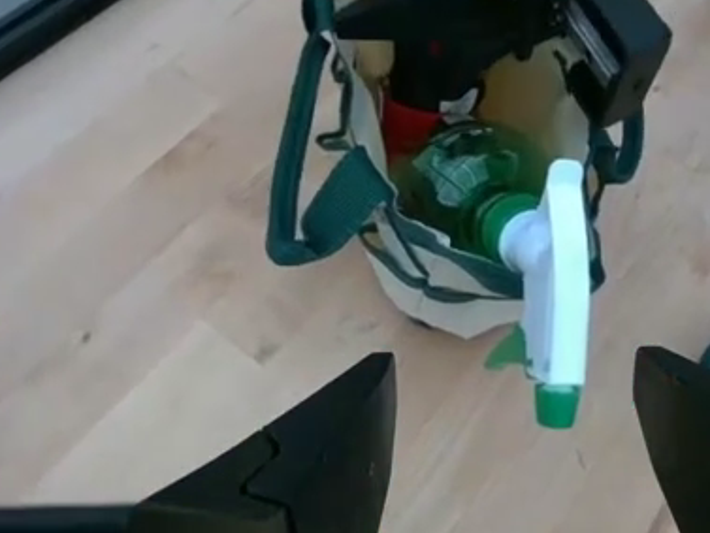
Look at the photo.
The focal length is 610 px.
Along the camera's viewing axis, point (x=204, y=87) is 42.4 cm out.
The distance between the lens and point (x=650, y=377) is 9.3 cm.
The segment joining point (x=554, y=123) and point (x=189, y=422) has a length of 25.0 cm.
